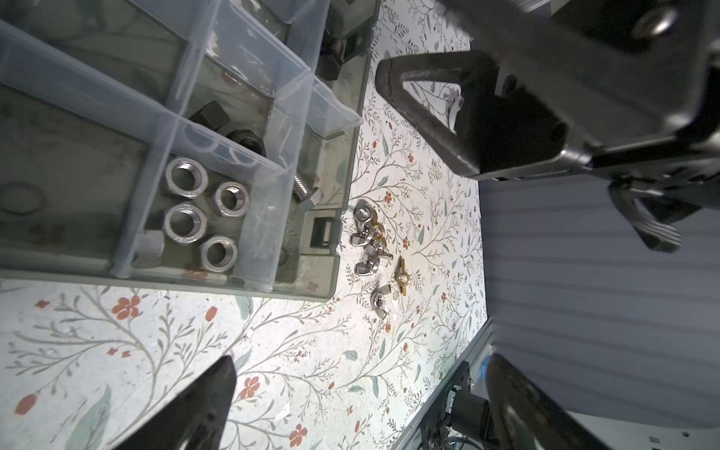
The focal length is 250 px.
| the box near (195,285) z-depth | 13.2 centimeters |
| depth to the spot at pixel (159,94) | 16.2 centimeters |
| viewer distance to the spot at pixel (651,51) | 6.9 centimeters |
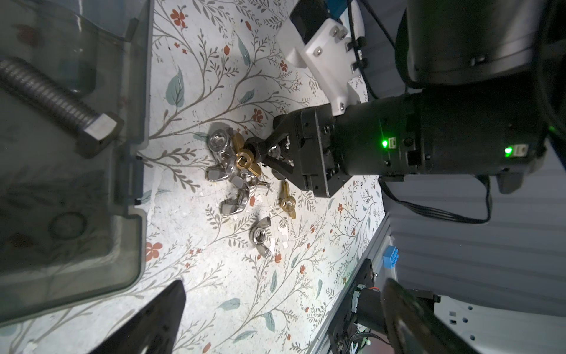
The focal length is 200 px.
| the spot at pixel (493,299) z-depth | 51.9 centimeters |
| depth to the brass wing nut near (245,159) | 20.7 centimeters |
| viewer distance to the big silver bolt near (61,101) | 10.8 centimeters |
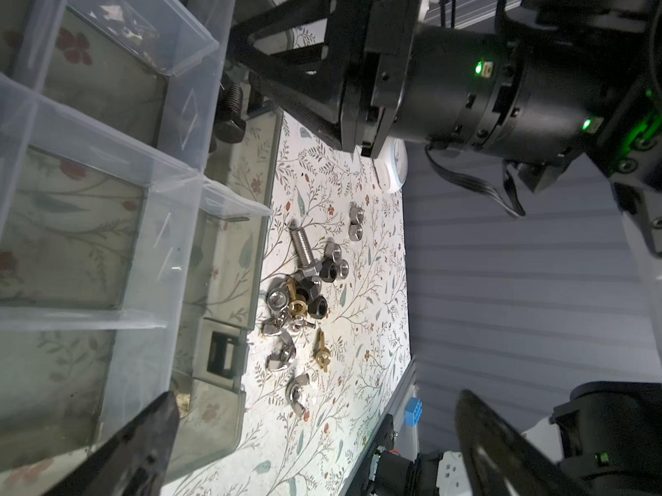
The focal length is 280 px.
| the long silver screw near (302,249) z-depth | 30.5 centimeters |
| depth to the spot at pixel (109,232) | 15.4 centimeters |
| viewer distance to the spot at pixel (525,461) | 6.8 centimeters |
